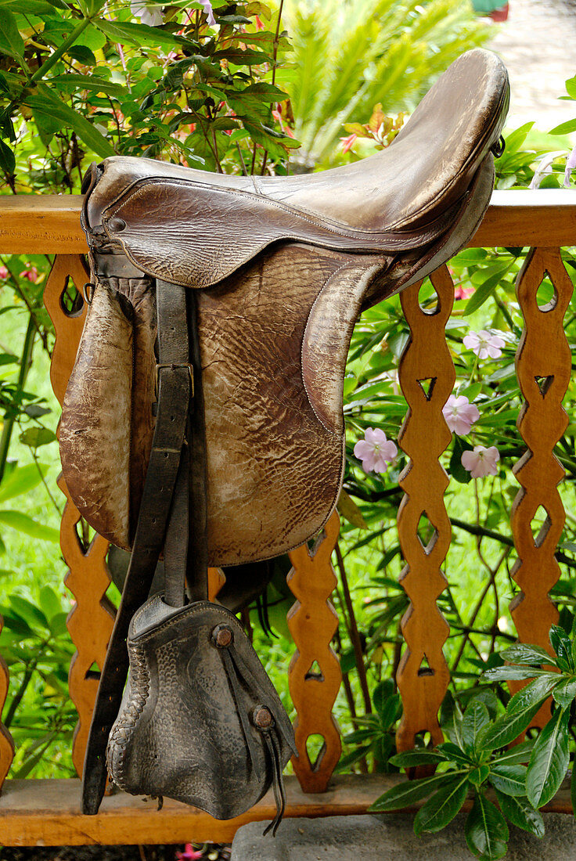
**Tell me how far into the scene the hanging leather pouch at pixel (198, 713) sits, measured from the camera. (Unit: cm) A rough figure will do. Number only.**
93

**Of the surface at (195, 648) and the surface at (560, 229), which sits deeper in the scene?**
surface at (560, 229)

**Need the farther of the brown leather saddle at pixel (246, 338) and the surface at (535, 359) from the camera.**
surface at (535, 359)

**Where along the depth axis is the surface at (153, 495), counting from the camera in cm? A rough figure will do. Number only.**
94

**What's the as-the-crow-flies distance from the brown leather saddle at pixel (246, 338) to the hanging leather pouch at pixel (198, 713) in cm? A rough figure will do. Number only.**
39

**What distance separates the surface at (195, 648) from the surface at (153, 495) in cm? A rough figure will do. Number only.**
16

